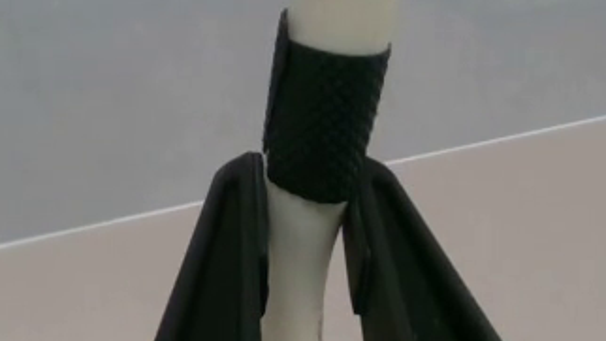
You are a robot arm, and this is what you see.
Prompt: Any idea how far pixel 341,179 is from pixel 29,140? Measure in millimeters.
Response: 389 millimeters

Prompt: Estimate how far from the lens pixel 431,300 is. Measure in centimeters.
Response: 8.6 centimeters

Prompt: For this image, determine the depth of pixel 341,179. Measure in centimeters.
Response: 10.3 centimeters

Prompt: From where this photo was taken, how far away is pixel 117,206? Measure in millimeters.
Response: 490 millimeters

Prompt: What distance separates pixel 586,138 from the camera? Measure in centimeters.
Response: 63.8 centimeters

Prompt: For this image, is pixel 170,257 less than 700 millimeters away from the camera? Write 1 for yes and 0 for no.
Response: 1

